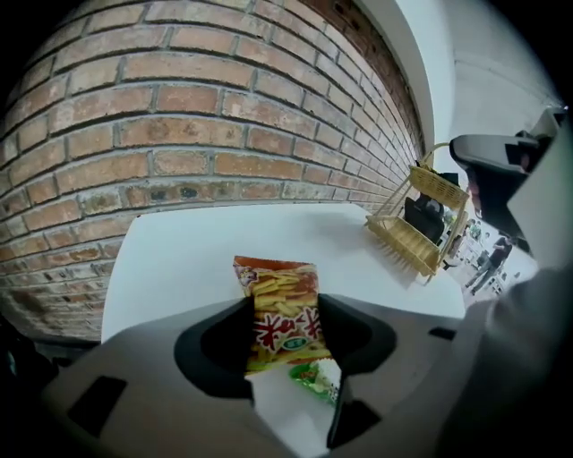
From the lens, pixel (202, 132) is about 7 inches away.
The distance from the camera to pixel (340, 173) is 18 inches.
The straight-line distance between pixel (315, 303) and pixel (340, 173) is 19 inches.
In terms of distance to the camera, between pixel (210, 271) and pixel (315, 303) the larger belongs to pixel (210, 271).
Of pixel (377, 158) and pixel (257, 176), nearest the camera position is pixel (257, 176).
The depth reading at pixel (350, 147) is 16 inches.
